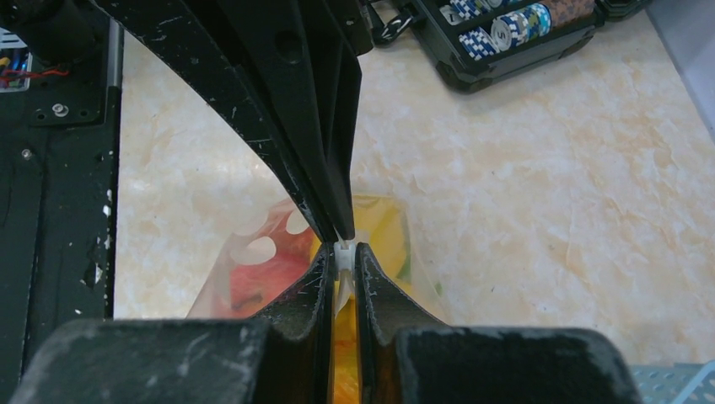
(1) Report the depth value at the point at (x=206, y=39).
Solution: Around 99 millimeters.
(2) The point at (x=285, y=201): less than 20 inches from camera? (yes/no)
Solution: yes
